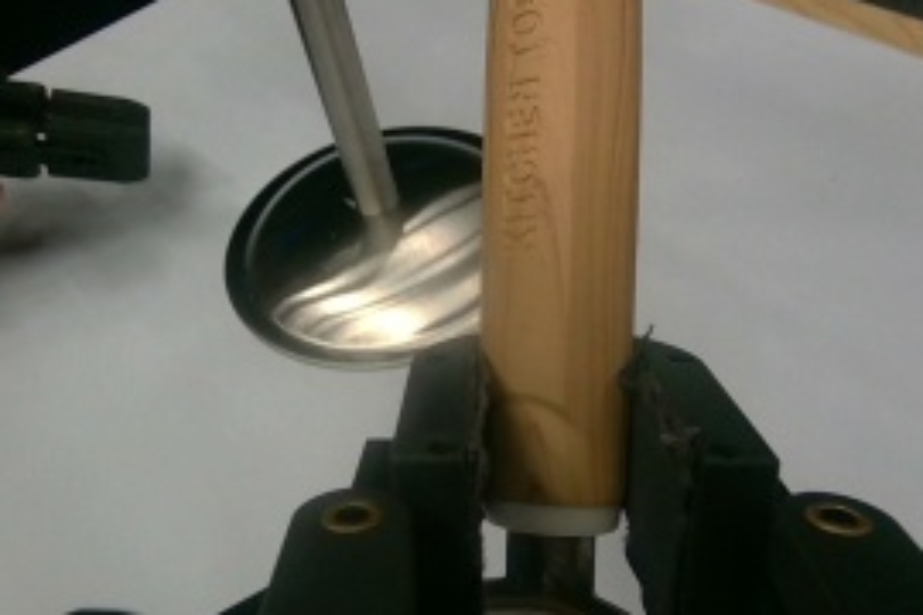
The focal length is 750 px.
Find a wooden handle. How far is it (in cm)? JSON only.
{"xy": [562, 117], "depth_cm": 9.7}
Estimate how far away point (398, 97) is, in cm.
39.6
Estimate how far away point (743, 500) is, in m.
0.074
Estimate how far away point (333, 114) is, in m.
0.274
